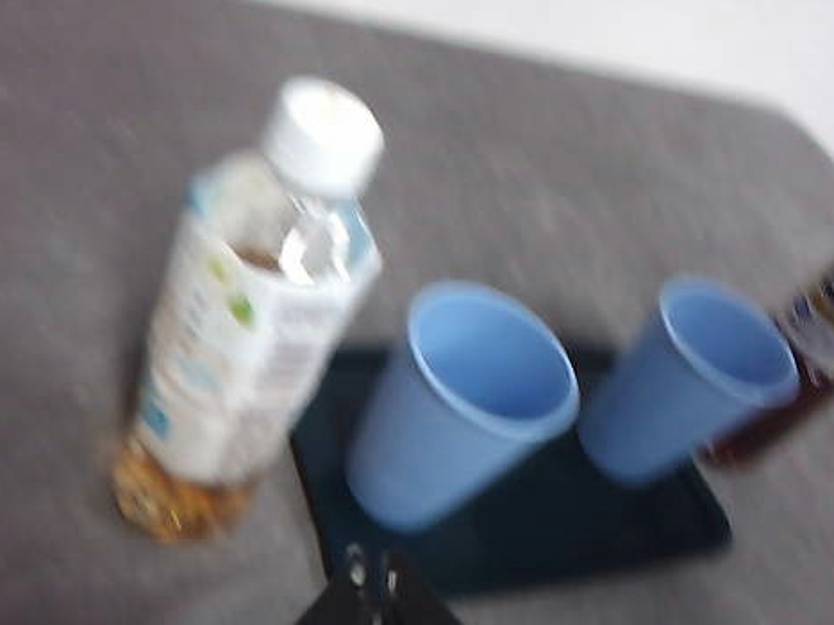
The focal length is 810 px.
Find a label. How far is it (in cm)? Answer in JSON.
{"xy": [243, 338], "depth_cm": 26.3}
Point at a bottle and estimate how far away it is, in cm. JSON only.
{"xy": [275, 258], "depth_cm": 25.2}
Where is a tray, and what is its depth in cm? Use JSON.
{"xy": [552, 524], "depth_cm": 45.7}
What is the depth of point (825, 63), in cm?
100.8
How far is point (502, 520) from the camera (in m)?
0.444
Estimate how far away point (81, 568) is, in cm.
34.3
